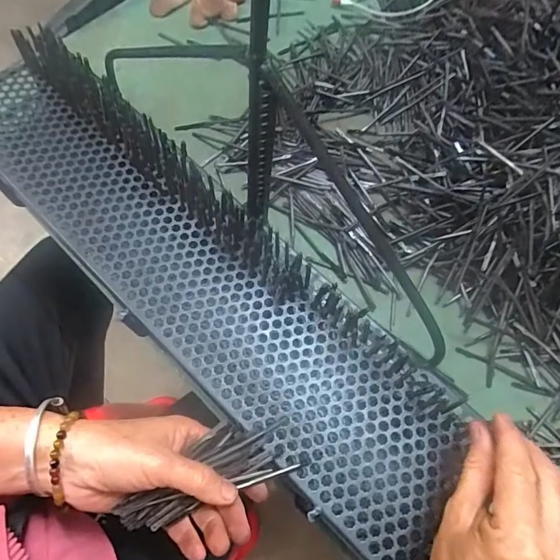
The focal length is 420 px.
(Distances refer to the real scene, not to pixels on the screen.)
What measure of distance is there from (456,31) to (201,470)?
0.60 meters

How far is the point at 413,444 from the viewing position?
0.32m

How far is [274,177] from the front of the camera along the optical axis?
0.49 meters

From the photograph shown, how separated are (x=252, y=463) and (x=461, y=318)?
27.6 cm

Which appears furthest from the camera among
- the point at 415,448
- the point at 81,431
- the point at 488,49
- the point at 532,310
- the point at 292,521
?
the point at 292,521

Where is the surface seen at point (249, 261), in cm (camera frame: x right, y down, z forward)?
(-2.8, -1.6, 37.0)

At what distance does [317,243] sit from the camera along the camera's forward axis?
478mm

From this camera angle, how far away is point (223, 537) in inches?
10.40

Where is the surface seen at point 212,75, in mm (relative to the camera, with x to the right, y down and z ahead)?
(-89, -265, 557)

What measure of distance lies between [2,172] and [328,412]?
14.81 inches

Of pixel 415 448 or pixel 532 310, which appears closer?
pixel 415 448

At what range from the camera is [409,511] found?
0.30 metres

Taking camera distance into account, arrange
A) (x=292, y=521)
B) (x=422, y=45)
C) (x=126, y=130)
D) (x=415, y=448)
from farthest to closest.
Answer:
1. (x=292, y=521)
2. (x=422, y=45)
3. (x=126, y=130)
4. (x=415, y=448)

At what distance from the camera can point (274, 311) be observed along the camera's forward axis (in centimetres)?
35.4

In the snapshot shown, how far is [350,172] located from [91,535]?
46.4 cm

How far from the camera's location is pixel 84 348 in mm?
568

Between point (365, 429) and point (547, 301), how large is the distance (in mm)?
254

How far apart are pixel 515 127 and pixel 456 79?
103 mm

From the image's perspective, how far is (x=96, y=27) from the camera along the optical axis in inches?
23.72

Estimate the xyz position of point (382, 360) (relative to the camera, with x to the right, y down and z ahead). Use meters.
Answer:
(0.085, 0.068, 0.346)

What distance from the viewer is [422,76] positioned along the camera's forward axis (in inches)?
21.78

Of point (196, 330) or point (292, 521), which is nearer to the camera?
point (196, 330)

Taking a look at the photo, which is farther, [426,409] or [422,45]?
[422,45]
